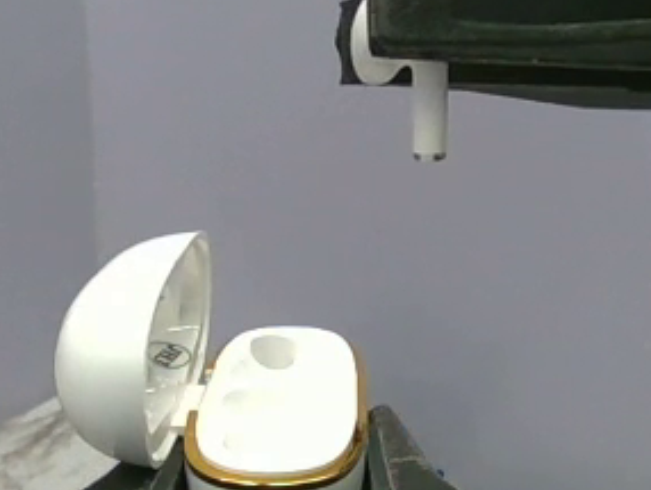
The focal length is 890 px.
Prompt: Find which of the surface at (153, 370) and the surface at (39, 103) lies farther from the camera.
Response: The surface at (39, 103).

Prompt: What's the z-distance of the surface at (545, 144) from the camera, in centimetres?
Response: 68.5cm.

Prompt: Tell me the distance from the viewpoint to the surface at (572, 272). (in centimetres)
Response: 69.7cm.

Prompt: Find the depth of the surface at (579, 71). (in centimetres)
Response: 18.5cm.

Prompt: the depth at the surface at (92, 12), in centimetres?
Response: 86.8cm.

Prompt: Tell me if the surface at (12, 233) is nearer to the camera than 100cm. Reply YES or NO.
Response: YES.

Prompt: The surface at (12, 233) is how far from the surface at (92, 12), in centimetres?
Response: 22.4cm.

